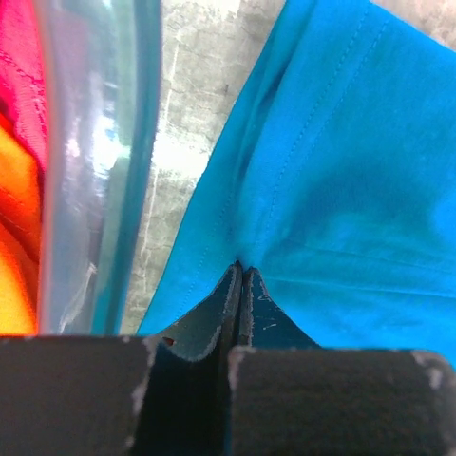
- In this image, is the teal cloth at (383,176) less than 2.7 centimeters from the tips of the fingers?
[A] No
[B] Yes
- A
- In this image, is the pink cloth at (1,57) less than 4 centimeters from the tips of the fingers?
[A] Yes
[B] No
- B
